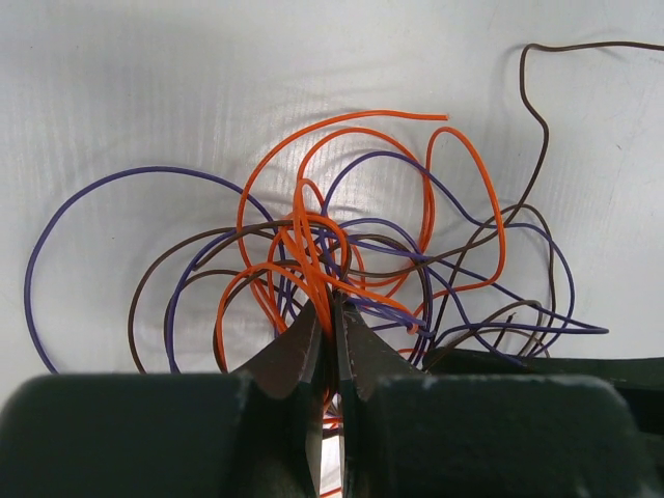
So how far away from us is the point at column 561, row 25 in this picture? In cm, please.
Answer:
It's roughly 16.9 cm from the lens.
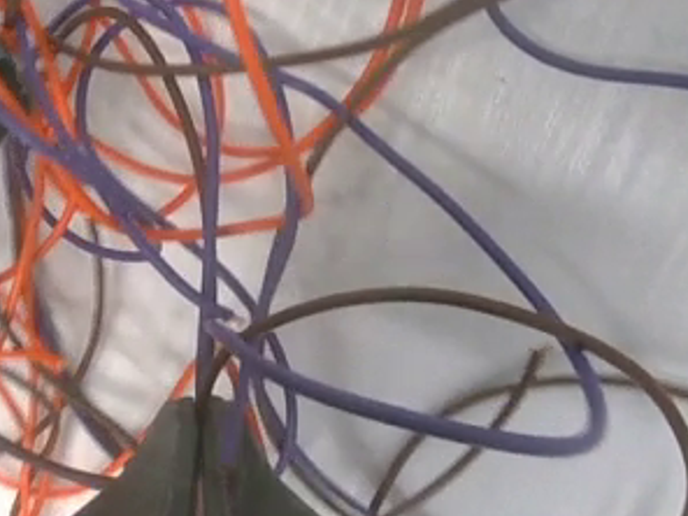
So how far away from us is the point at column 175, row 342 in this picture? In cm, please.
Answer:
It's roughly 18.2 cm from the lens.
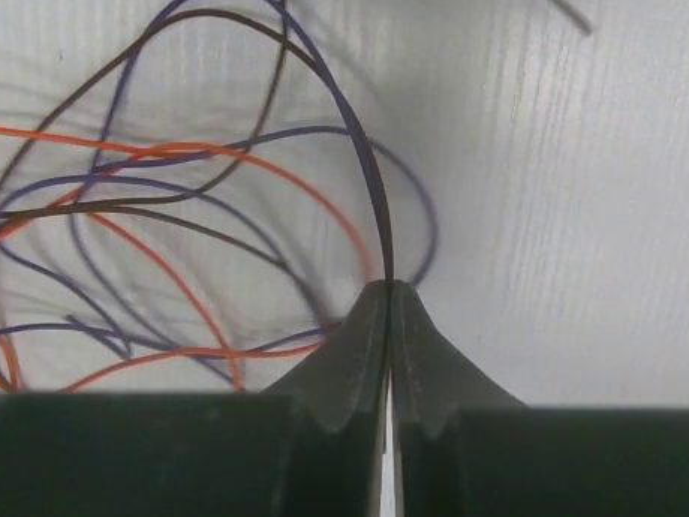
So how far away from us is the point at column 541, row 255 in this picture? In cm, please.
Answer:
It's roughly 17.0 cm from the lens.
